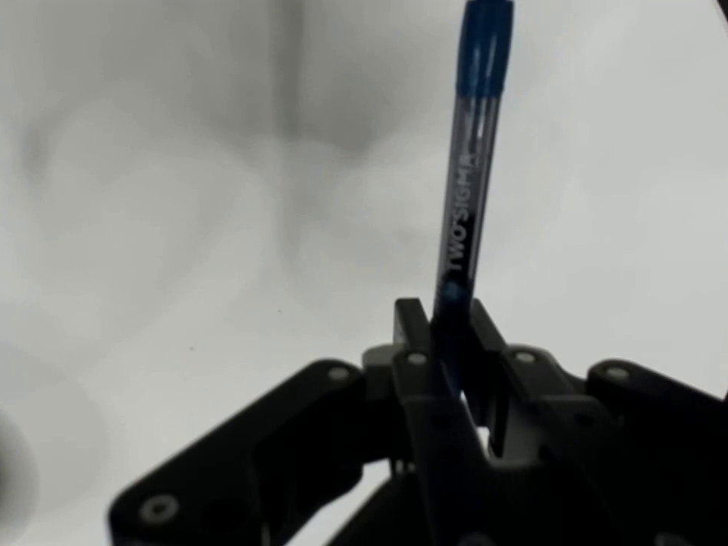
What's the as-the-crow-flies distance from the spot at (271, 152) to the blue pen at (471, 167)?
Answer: ~13.7 cm
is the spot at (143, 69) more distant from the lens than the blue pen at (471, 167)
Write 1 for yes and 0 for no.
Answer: 1
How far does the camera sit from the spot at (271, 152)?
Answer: ~25.2 cm
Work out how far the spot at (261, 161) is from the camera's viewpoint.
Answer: ~25.4 cm
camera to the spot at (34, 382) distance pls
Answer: ~30.0 cm
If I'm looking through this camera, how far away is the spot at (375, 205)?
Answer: ~27.0 cm
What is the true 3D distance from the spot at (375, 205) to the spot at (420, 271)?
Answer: ~4.5 cm
